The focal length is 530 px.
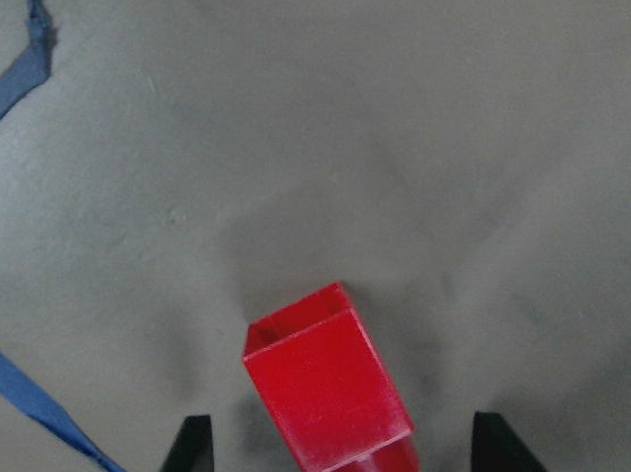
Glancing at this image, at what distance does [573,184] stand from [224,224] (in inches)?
4.12

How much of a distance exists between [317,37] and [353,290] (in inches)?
2.93

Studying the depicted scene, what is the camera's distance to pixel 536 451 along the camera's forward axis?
0.168 meters

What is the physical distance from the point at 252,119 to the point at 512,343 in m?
0.105

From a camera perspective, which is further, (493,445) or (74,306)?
(74,306)

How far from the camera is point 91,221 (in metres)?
0.153

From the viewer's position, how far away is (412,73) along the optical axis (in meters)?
0.153

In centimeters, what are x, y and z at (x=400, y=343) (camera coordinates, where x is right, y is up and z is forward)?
(2.6, -3.3, 16.2)

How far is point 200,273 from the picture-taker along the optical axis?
0.512 ft

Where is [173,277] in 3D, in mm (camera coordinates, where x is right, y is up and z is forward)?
(-42, -12, 156)

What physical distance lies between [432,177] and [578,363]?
0.246 feet

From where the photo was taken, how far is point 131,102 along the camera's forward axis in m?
0.150

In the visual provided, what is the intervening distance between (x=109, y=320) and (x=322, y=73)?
0.096m

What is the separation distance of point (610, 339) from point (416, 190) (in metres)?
0.077

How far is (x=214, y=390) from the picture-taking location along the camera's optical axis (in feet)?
0.526

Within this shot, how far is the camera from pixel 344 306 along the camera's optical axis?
13.1cm

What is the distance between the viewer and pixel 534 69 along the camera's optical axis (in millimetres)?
155

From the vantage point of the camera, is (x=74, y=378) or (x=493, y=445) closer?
(x=493, y=445)

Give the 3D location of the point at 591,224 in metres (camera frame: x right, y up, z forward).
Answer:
(0.083, 0.004, 0.161)

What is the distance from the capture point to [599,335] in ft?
0.542
